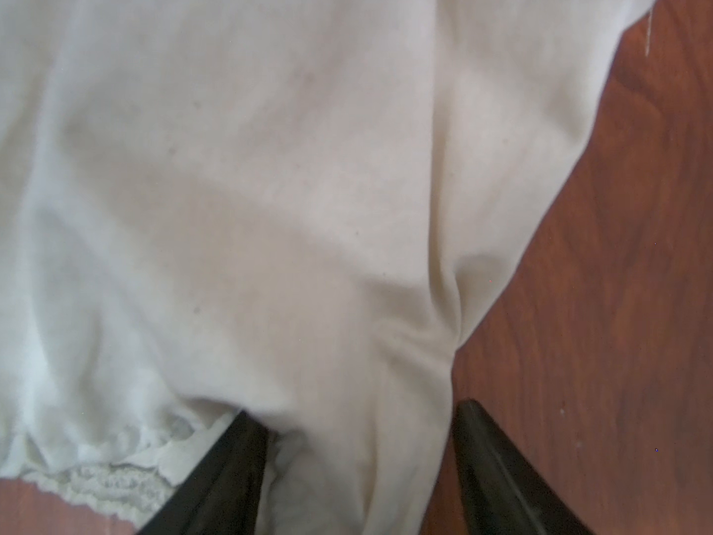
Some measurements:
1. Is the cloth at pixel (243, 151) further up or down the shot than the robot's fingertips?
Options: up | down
up
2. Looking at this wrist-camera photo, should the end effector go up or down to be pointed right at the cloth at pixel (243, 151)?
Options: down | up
up
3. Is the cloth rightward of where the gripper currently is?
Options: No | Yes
No
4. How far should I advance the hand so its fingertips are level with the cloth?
3 centimeters
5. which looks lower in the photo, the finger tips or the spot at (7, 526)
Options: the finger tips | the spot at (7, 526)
the spot at (7, 526)
